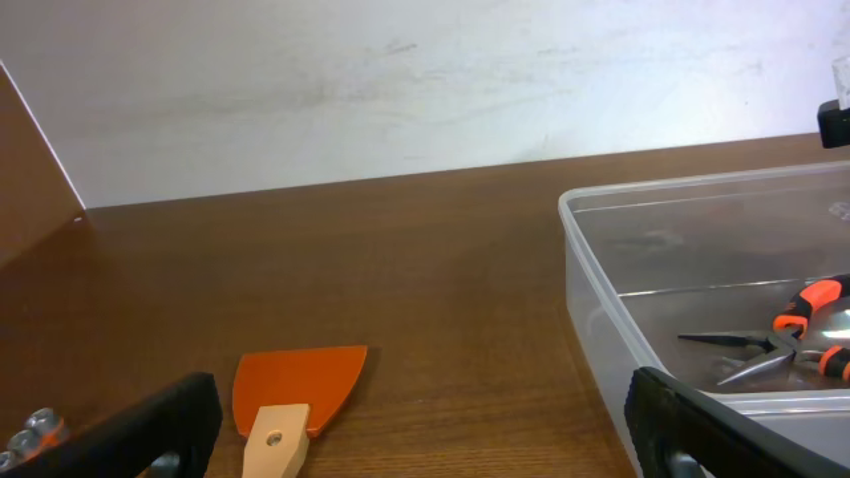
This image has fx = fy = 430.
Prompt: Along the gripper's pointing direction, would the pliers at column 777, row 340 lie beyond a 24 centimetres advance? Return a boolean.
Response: False

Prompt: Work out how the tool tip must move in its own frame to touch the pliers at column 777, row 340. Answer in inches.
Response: 9.2 inches right / 4.4 inches down / 6.1 inches forward.

